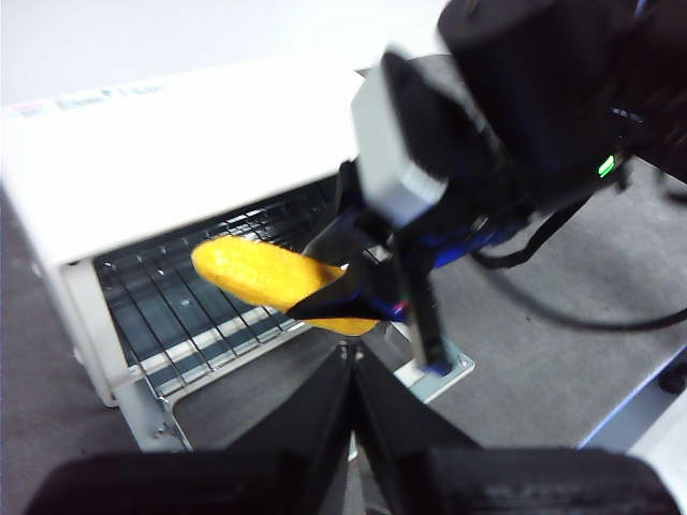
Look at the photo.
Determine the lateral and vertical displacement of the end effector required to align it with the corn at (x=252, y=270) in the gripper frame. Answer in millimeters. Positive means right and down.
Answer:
-56, 30
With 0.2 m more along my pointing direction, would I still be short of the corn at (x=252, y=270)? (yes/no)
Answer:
no
